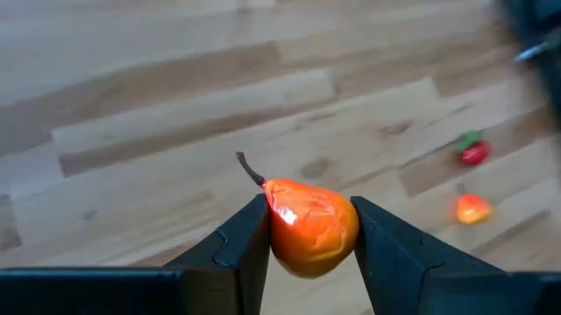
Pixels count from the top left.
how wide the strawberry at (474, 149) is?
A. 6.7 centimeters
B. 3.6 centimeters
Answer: B
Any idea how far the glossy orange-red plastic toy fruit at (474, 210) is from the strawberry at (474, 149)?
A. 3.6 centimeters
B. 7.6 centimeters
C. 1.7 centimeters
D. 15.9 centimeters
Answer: B
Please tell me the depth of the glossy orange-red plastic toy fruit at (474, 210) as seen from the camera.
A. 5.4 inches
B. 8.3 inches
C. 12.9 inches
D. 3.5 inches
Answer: C
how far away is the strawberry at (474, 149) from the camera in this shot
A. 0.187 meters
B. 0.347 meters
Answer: B
